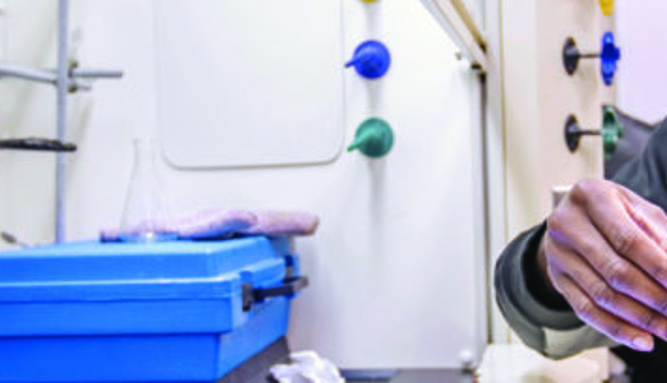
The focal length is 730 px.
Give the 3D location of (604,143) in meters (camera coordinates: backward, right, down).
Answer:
(-1.54, 0.60, -0.11)

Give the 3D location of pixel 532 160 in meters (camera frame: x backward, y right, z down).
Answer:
(-1.36, 0.38, -0.06)

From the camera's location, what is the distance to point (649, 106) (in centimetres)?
182

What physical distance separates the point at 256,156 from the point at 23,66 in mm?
479

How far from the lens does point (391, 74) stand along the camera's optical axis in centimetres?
147

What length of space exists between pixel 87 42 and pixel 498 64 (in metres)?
0.87

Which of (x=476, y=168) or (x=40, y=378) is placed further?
(x=476, y=168)

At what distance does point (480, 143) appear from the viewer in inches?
56.1

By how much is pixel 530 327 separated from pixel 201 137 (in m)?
0.81

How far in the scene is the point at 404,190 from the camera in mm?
1471

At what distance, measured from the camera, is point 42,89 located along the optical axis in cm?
168

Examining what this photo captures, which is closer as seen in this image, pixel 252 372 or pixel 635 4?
pixel 252 372

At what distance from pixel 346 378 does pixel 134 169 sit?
2.05ft

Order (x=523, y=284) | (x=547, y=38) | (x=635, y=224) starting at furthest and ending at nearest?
(x=547, y=38)
(x=523, y=284)
(x=635, y=224)

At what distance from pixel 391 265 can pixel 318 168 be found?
0.82ft

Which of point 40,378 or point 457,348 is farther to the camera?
point 457,348

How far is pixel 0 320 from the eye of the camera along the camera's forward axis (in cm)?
112

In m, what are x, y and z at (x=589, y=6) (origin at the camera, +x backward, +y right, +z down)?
(-1.54, 0.56, -0.41)

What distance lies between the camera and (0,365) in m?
1.14

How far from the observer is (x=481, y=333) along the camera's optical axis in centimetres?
144

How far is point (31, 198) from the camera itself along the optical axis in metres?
1.69

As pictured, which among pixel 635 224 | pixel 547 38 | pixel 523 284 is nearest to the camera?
pixel 635 224

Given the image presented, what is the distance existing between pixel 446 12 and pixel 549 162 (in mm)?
487
